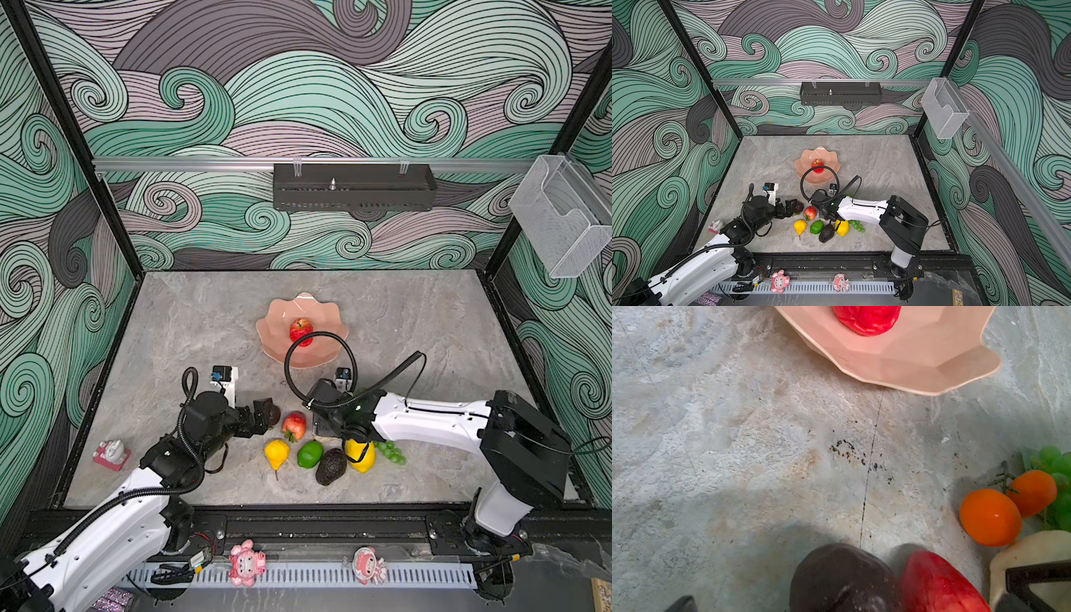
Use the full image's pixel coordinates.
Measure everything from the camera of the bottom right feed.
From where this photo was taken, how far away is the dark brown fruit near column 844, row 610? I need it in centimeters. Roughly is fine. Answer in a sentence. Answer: The dark brown fruit near column 844, row 610 sits about 14 centimetres away.
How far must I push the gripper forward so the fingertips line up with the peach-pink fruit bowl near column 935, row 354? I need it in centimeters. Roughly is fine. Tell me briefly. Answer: Close to 24 centimetres.
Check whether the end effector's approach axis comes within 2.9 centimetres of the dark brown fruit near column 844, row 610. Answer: no
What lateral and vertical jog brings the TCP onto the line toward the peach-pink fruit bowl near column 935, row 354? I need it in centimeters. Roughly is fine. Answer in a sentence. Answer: Shift it 9 centimetres right and 2 centimetres up.
